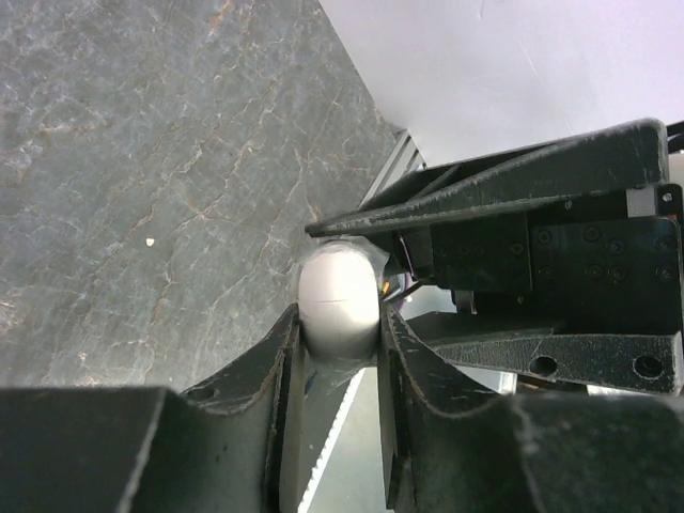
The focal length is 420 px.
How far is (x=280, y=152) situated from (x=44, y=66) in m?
0.230

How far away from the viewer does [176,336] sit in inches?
13.25

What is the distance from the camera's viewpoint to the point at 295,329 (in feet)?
0.393

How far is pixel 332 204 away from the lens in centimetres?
53.5

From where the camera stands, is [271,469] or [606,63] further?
[606,63]

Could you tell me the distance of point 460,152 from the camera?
743mm

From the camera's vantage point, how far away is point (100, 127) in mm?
322

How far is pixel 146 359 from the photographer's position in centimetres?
31.4

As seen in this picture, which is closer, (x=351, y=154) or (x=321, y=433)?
(x=321, y=433)

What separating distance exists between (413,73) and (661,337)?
0.624 metres

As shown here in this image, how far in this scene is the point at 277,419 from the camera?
76 mm

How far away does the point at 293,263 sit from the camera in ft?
1.504

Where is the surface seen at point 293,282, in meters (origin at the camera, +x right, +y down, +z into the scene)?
(-0.059, 0.026, 0.452)

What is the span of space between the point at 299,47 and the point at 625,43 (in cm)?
43.4

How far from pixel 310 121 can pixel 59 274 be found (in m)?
0.347

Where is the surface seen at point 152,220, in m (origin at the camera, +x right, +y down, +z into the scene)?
(-0.160, -0.031, 0.340)

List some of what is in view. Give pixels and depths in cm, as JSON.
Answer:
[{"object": "white charging case", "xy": [338, 299], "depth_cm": 11.8}]
